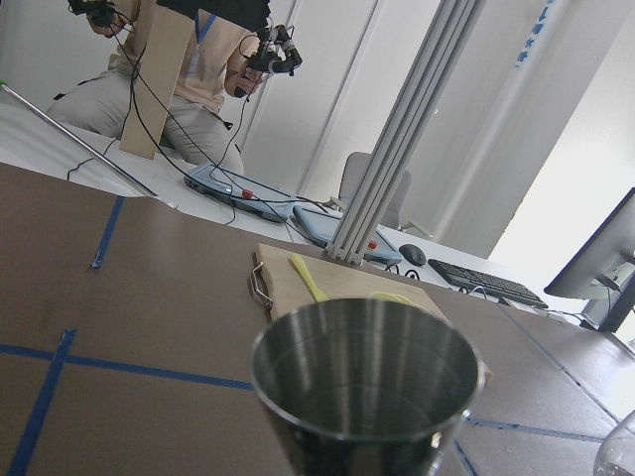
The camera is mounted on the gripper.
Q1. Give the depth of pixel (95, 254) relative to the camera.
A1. 54.8 cm

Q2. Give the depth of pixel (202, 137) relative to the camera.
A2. 159.0 cm

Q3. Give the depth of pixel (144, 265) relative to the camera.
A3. 57.2 cm

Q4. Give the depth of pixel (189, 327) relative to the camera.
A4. 49.4 cm

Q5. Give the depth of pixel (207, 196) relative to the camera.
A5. 120.5 cm

